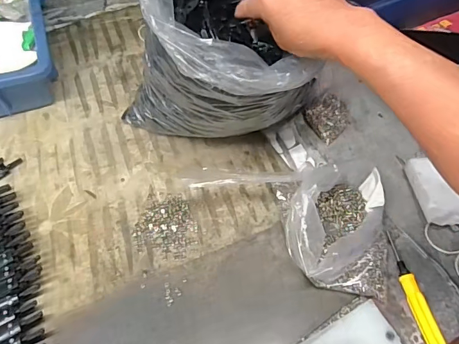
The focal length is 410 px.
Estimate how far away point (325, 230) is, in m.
0.40
